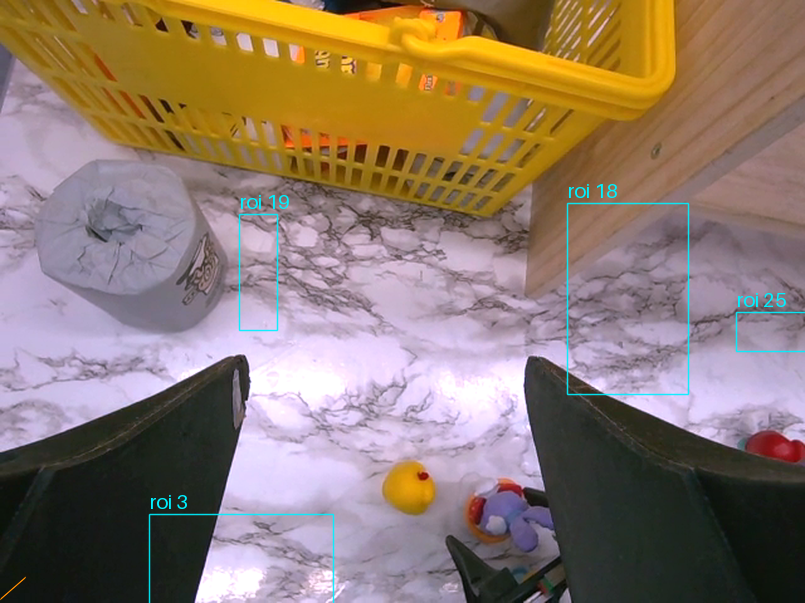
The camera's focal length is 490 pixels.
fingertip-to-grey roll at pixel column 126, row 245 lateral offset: Left 183 mm.
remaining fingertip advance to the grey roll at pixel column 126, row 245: 164 mm.
